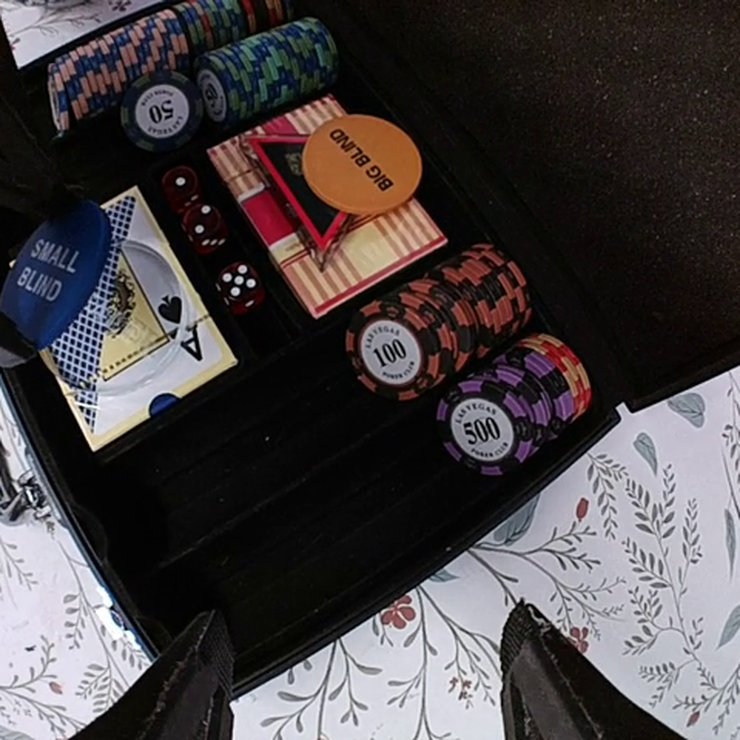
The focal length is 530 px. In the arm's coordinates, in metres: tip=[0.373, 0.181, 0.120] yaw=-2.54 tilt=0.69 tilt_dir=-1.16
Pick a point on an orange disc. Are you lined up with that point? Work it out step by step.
Orange disc: pixel (363, 162)
Where the gripper would land, going straight down: (327, 566)
Gap right in the picture: about 0.013 m
Gap up in the picture: about 0.153 m
Picture right, in the arm's axes = (cos(yaw), sin(yaw)) = (cos(-2.54), sin(-2.54)) = (-0.824, -0.566)
Picture up, in the arm's axes = (-sin(yaw), cos(yaw)) = (0.566, -0.824)
Move = gap right * picture right + gap up * picture up = 0.013 * (-0.824, -0.566) + 0.153 * (0.566, -0.824) = (0.076, -0.133) m
New position = tip + move = (0.373, 0.181) + (0.076, -0.133) = (0.449, 0.048) m
Length of the move = sqrt(0.076^2 + (-0.133)^2) = 0.153 m
Lined up (within 0.02 m)? 0.153 >= 0.02, so no
